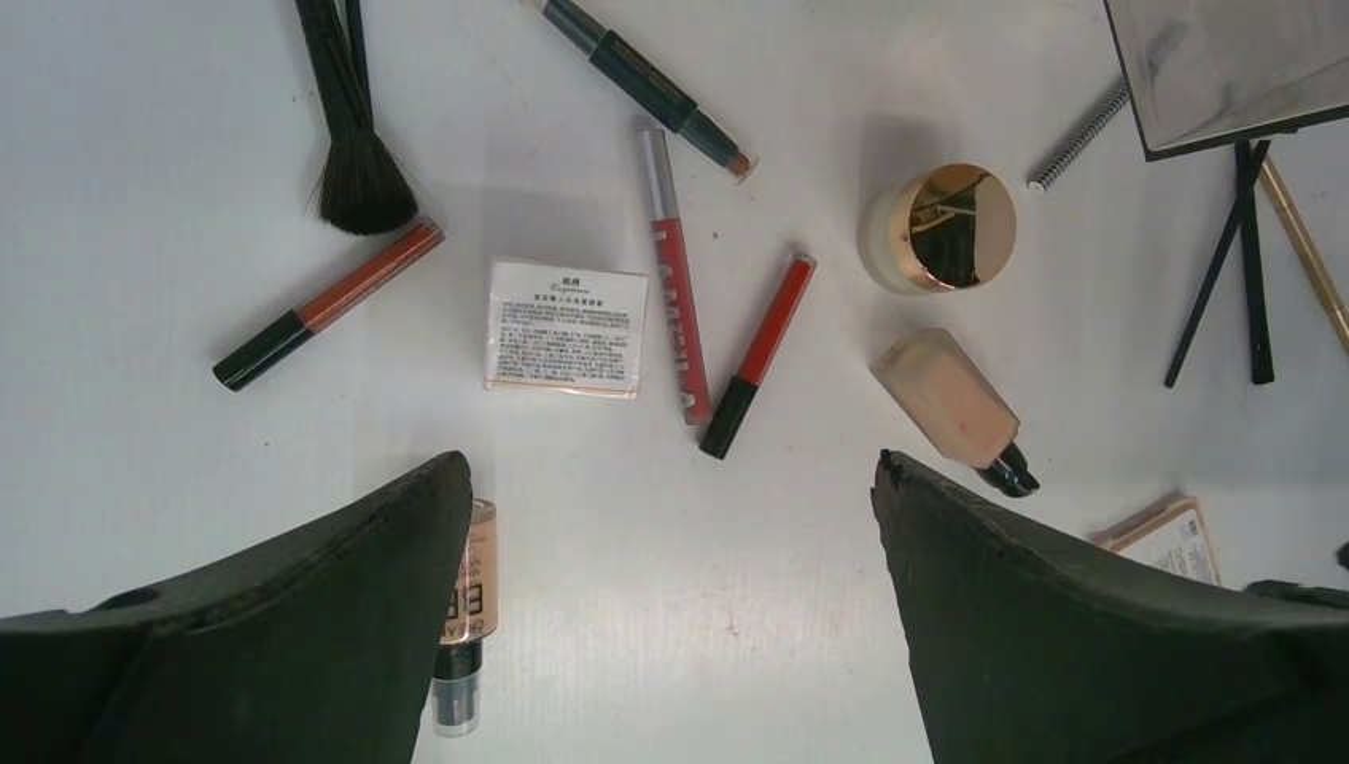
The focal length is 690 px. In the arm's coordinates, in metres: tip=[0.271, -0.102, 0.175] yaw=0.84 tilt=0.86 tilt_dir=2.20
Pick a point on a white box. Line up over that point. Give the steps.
White box: pixel (563, 311)
Going straight down, the gripper lands at: (585, 409)
Gap right in the picture ≈ -0.014 m
Gap up in the picture ≈ 0.041 m
Picture right, in the arm's axes = (cos(yaw), sin(yaw)) = (cos(0.84), sin(0.84)) = (0.667, 0.745)
Picture up, in the arm's axes = (-sin(yaw), cos(yaw)) = (-0.745, 0.667)
Move = gap right · picture right + gap up · picture up = -0.014 · (0.667, 0.745) + 0.041 · (-0.745, 0.667) = (-0.040, 0.017) m
Goal = tip + move = (0.271, -0.102) + (-0.040, 0.017) = (0.231, -0.085) m
Distance to move = √((-0.040)² + 0.017²) = 0.043 m
Lined up before moving (within 0.02 m)? 0.043 ≥ 0.02, so no
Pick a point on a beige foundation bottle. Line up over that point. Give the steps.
Beige foundation bottle: pixel (944, 393)
Going straight down, the gripper lands at: (585, 409)
Gap right in the picture ≈ 0.164 m
Gap up in the picture ≈ 0.006 m
Picture right, in the arm's axes = (cos(yaw), sin(yaw)) = (cos(0.84), sin(0.84)) = (0.667, 0.745)
Picture up, in the arm's axes = (-sin(yaw), cos(yaw)) = (-0.745, 0.667)
Move = gap right · picture right + gap up · picture up = 0.164 · (0.667, 0.745) + 0.006 · (-0.745, 0.667) = (0.105, 0.126) m
Goal = tip + move = (0.271, -0.102) + (0.105, 0.126) = (0.376, 0.024) m
Distance to move = √(0.105² + 0.126²) = 0.164 m
Lined up before moving (within 0.02 m)? 0.164 ≥ 0.02, so no
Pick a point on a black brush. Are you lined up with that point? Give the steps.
Black brush: pixel (368, 199)
Going straight down, the gripper lands at: (585, 409)
Gap right in the picture ≈ -0.087 m
Gap up in the picture ≈ 0.086 m
Picture right, in the arm's axes = (cos(yaw), sin(yaw)) = (cos(0.84), sin(0.84)) = (0.667, 0.745)
Picture up, in the arm's axes = (-sin(yaw), cos(yaw)) = (-0.745, 0.667)
Move = gap right · picture right + gap up · picture up = -0.087 · (0.667, 0.745) + 0.086 · (-0.745, 0.667) = (-0.122, -0.007) m
Goal = tip + move = (0.271, -0.102) + (-0.122, -0.007) = (0.149, -0.109) m
Distance to move = √((-0.122)² + (-0.007)²) = 0.122 m
Lined up (within 0.02 m)? 0.122 ≥ 0.02, so no
